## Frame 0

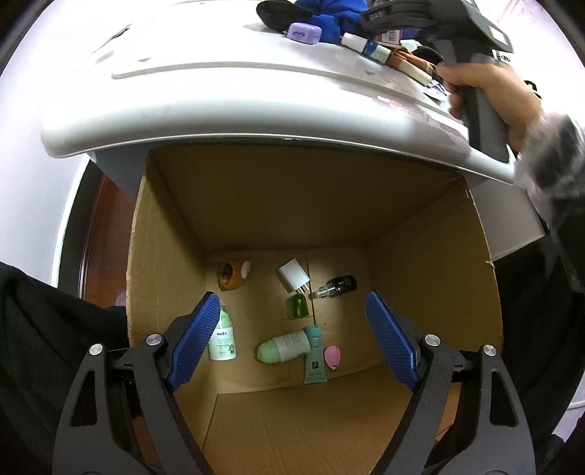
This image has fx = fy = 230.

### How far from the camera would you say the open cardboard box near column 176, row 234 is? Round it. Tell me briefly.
It's 0.22 meters away.

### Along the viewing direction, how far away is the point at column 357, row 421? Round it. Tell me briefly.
It's roughly 0.20 meters from the lens.

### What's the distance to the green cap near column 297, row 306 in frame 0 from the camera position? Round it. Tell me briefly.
Around 0.40 meters.

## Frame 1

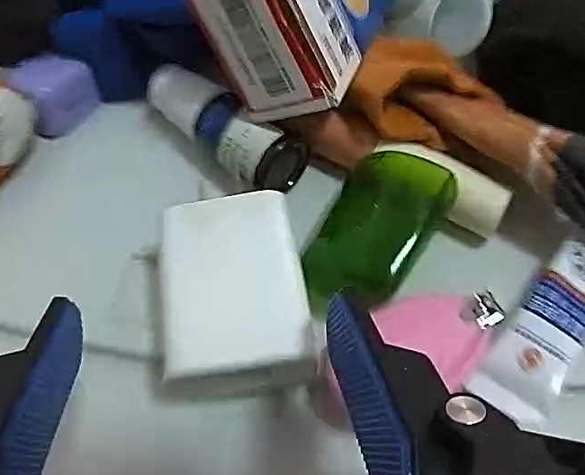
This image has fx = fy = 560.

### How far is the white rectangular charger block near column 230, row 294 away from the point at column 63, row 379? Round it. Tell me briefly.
Straight line: 0.06 meters.

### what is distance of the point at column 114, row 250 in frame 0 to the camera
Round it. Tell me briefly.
0.38 meters from the camera.

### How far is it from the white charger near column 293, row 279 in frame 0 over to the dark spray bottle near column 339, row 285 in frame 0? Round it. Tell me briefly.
Looks like 0.09 meters.

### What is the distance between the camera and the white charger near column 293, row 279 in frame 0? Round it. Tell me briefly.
0.41 meters from the camera.

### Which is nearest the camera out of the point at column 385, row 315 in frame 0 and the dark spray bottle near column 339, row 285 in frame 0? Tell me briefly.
The point at column 385, row 315 in frame 0, I think.

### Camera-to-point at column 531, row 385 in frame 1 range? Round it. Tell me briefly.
About 0.14 meters.

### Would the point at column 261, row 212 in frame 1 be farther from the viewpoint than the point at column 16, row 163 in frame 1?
no

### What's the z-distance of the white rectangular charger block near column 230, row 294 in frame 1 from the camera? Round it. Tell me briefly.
0.15 meters, roughly.

